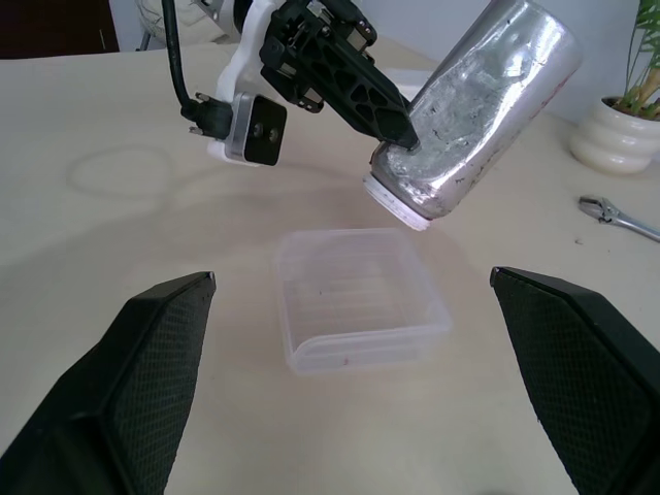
Prompt: Estimate how far from the lens the point at (x=545, y=77) is.
[A] 21 cm [B] 37 cm [C] 11 cm [D] 68 cm
Response: A

Prompt: What distance separates the wrench seen at (x=618, y=219) from the camera?
[A] 46 cm [B] 23 cm
Response: A

Prompt: Depth of the point at (x=183, y=281) from the viewer?
[A] 9 cm [B] 14 cm
Response: A

Prompt: The point at (x=545, y=77) from the wrench seen at (x=618, y=219), distance?
[A] 63 cm [B] 19 cm [C] 10 cm [D] 34 cm
Response: D

Prompt: Answer this for the image: the point at (x=582, y=143) closer to the camera than the point at (x=617, y=385)?
[A] Yes [B] No
Response: B

Prompt: Looking at this photo, what's the depth of the point at (x=632, y=89)?
[A] 55 cm [B] 32 cm [C] 97 cm [D] 18 cm
Response: A

Prompt: Please report the distance between the lens and the point at (x=606, y=356).
[A] 11 cm [B] 20 cm [C] 35 cm [D] 6 cm
Response: D

Prompt: Please give distance of the point at (x=606, y=356) from the point at (x=632, y=89).
[A] 17 cm [B] 33 cm [C] 131 cm [D] 66 cm
Response: D

